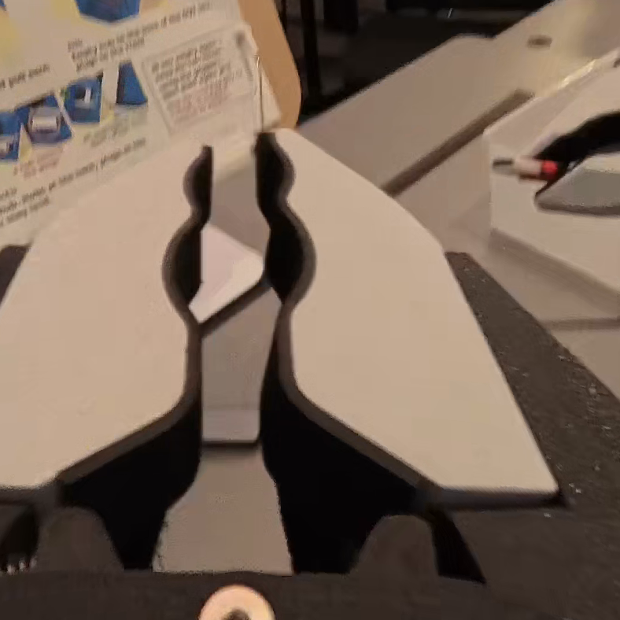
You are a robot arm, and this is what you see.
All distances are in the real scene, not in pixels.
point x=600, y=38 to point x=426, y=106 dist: 38.4 centimeters
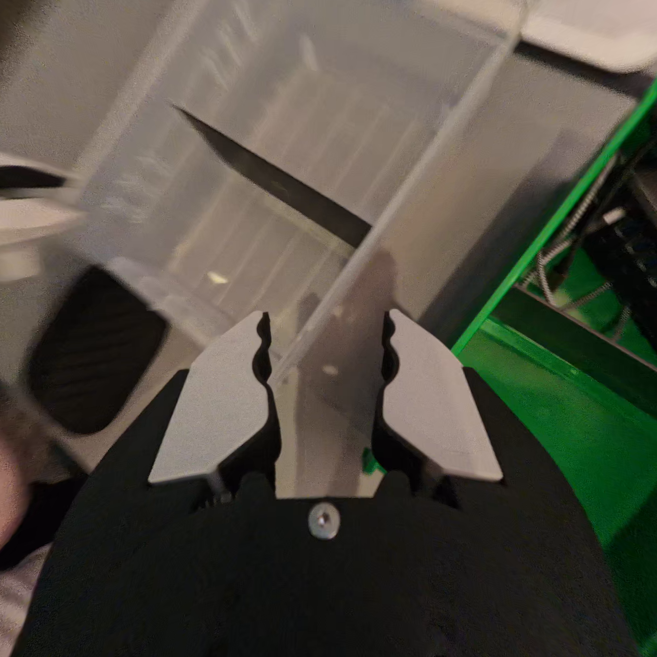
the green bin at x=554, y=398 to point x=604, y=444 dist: 4.8 centimeters
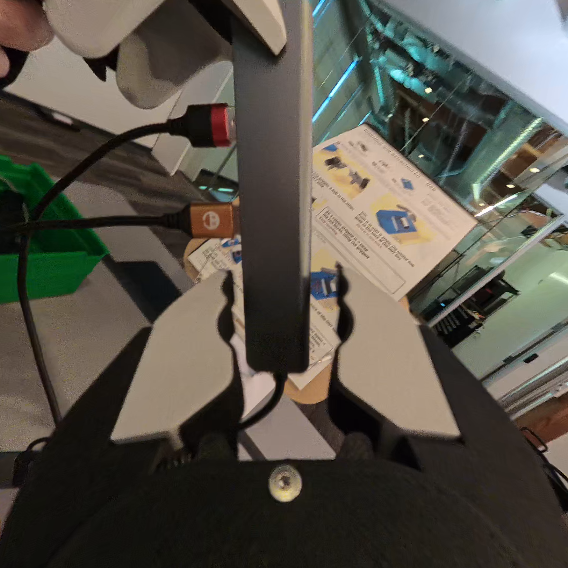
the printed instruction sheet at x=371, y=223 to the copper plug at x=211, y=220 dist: 37.6 centimeters
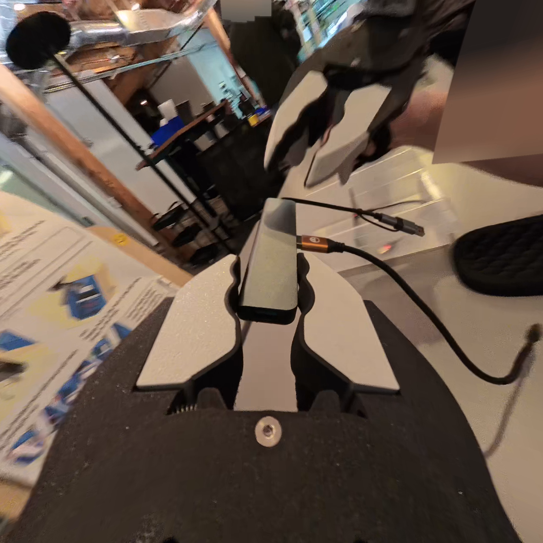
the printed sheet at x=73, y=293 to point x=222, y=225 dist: 250.8 centimeters
